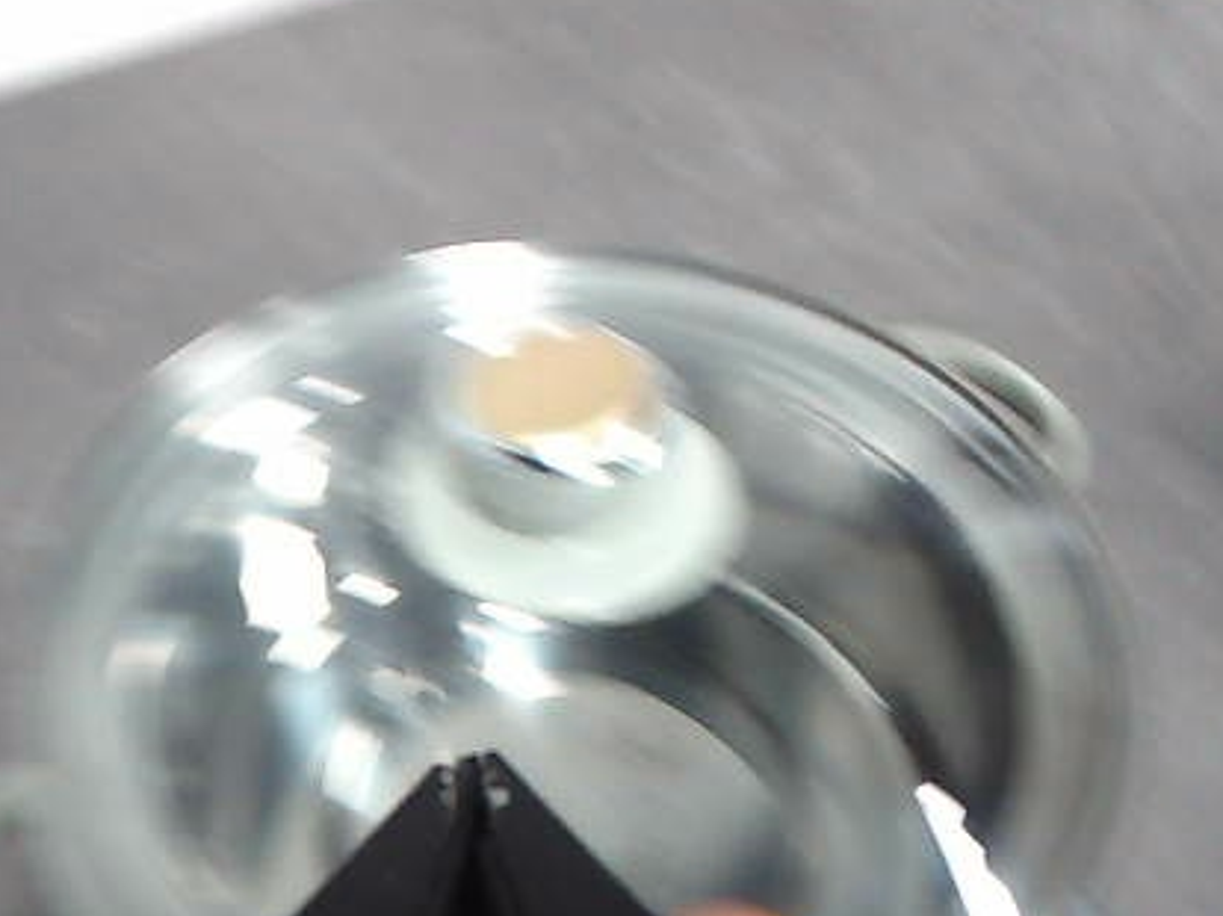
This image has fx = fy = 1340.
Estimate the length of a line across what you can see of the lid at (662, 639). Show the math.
True size ≈ 23.6 cm
Opposite edges: (52, 609), (1114, 662)
Size in the image = sqrt((1114 - 52)^2 + (662 - 609)^2) = 1063 px
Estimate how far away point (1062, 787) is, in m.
0.28
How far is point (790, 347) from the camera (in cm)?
36.0
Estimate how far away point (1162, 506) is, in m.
0.49
